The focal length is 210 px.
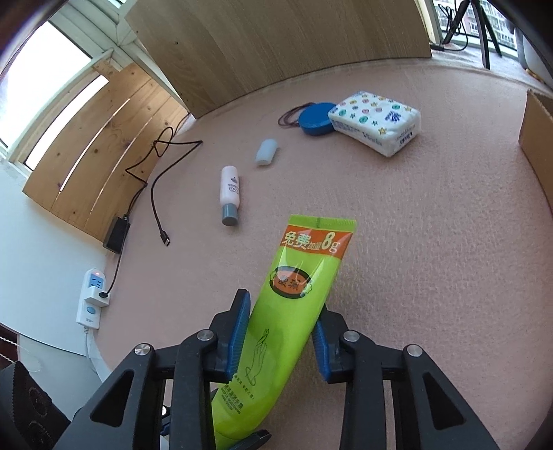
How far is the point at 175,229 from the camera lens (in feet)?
0.841

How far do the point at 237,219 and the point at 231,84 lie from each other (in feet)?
1.155

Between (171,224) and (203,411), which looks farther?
(171,224)

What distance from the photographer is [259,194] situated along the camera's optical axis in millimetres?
205

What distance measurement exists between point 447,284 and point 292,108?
26.8cm

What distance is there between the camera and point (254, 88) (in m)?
0.357

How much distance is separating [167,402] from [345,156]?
29.7 cm

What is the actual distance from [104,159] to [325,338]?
1.708 feet

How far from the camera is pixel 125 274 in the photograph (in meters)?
0.291

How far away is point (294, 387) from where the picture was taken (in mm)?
114

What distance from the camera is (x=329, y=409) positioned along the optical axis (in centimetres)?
9.7

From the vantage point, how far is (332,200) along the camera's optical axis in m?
0.161

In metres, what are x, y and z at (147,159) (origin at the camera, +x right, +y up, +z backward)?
(-0.323, 0.201, -0.428)

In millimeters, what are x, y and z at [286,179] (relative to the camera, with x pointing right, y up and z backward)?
(8, 58, -197)

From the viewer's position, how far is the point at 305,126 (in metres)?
0.201

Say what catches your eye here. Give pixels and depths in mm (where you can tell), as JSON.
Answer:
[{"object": "blue round tin", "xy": [316, 118], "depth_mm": 199}, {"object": "black cable", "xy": [152, 194]}, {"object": "small translucent container", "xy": [266, 151], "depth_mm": 215}, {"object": "cardboard box", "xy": [536, 138]}, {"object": "patterned tissue pack", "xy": [377, 121], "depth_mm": 139}, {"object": "grey cap", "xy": [230, 215], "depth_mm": 190}]

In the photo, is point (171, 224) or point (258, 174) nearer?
point (258, 174)

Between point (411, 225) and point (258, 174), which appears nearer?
point (411, 225)
